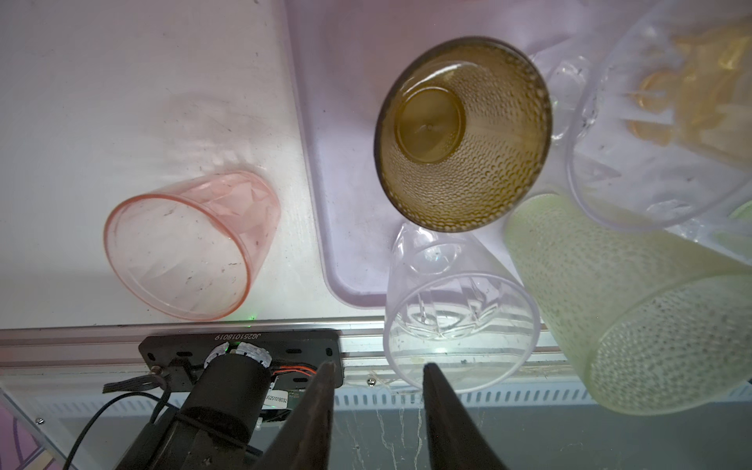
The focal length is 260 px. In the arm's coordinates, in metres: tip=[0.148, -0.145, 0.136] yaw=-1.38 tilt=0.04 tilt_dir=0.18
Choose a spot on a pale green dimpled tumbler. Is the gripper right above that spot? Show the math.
Pale green dimpled tumbler: pixel (643, 300)
Going straight down, the gripper lands at: (374, 228)
Offset right in the image ≈ 0.101 m
Offset up in the image ≈ 0.022 m (as if seen from straight overhead; perspective puts the point's pixel below the landing spot)
Image right, in the arm's axes = (cos(yaw), sin(yaw)) = (cos(-1.38), sin(-1.38)) = (0.190, -0.982)
Image up, in the arm's axes = (-sin(yaw), cos(yaw)) = (0.982, 0.190)
Move = offset right * image right + offset up * image up = 0.101 * (0.190, -0.982) + 0.022 * (0.982, 0.190) = (0.041, -0.095) m
New position = tip + move = (0.148, -0.145) + (0.041, -0.095) = (0.189, -0.240) m
Length of the move = sqrt(0.041^2 + (-0.095)^2) = 0.103 m
Lined up (within 0.02 m)? 0.103 >= 0.02, so no
